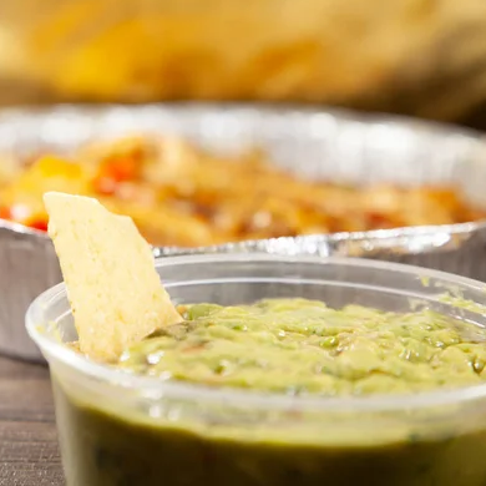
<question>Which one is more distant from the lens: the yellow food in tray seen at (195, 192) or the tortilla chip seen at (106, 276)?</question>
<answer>the yellow food in tray</answer>
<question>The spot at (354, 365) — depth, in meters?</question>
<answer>0.289 m</answer>
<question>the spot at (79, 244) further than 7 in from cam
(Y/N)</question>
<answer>Y</answer>
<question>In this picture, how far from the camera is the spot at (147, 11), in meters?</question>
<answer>0.595 m</answer>
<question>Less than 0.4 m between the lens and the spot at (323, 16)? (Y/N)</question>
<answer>N</answer>
